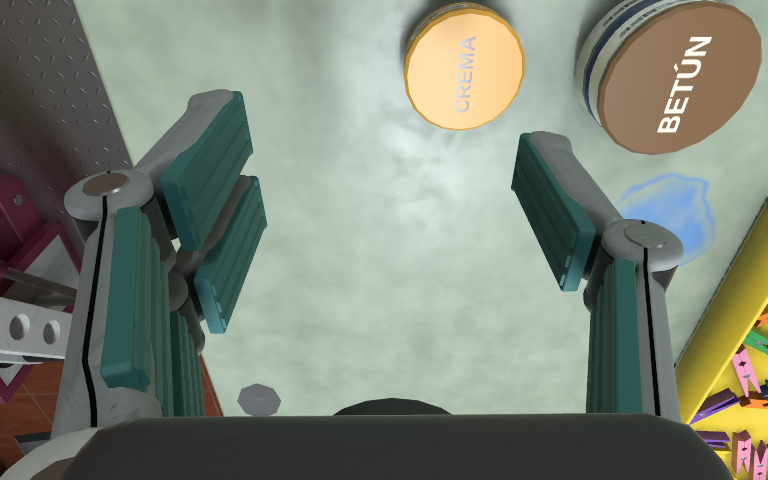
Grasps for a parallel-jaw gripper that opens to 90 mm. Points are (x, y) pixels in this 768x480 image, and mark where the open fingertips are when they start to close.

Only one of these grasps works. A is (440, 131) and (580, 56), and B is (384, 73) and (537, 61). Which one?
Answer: B

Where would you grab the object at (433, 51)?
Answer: [[390, 100], [534, 24]]

